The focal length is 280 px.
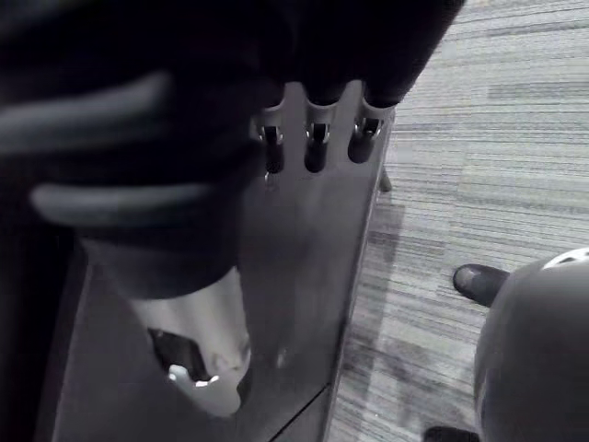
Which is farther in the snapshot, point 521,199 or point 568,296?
point 521,199

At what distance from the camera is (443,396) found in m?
0.521

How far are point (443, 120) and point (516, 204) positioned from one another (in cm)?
22.1

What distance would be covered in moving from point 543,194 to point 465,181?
123 mm

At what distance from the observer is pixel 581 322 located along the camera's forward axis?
0.491 feet

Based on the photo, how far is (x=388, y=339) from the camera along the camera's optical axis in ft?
1.916

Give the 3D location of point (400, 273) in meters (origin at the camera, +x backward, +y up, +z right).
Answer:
(-0.591, -0.091, 0.243)

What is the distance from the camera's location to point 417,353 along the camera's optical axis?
1.820 ft

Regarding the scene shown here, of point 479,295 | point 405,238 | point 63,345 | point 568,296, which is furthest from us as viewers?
point 405,238

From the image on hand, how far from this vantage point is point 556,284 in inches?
6.52

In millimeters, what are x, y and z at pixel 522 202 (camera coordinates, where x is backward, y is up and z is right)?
(-499, 53, 427)

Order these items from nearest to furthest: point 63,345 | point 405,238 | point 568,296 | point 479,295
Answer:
point 63,345
point 568,296
point 479,295
point 405,238

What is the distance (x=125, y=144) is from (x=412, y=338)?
634 millimetres

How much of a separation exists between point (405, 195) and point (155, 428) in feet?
1.952

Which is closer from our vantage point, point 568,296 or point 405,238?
point 568,296

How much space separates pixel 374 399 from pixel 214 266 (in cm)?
65.0

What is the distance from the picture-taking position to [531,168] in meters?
0.499

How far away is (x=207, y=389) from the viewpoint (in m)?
0.070

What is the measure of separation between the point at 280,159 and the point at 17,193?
0.395 feet

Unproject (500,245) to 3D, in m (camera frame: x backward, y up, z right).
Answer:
(-0.507, -0.026, 0.391)

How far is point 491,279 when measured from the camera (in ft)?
1.452

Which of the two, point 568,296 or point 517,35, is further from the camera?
point 517,35

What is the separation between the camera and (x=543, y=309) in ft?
0.536
